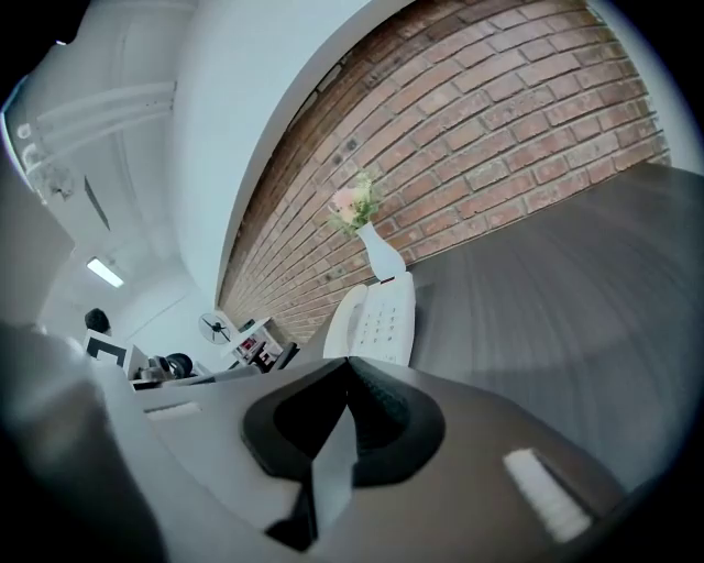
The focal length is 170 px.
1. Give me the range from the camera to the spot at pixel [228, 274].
64.1 inches
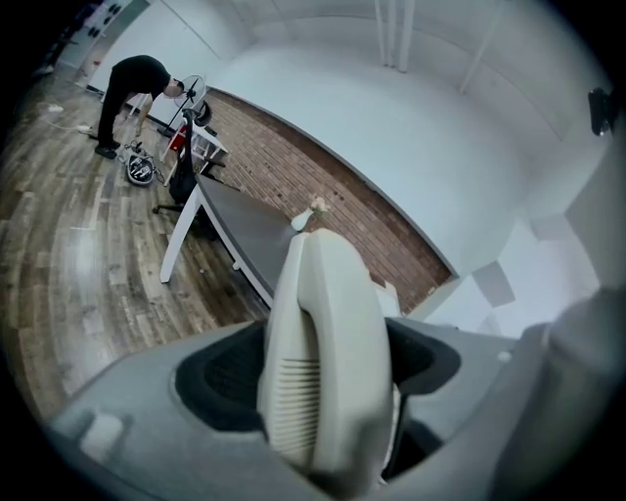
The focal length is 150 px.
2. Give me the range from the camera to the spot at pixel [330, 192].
46.2 inches
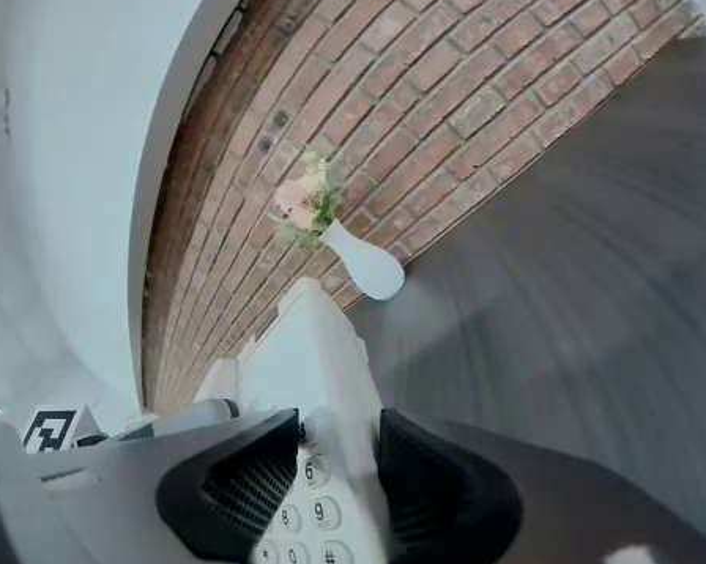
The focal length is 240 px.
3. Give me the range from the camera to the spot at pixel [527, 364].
7.2 inches
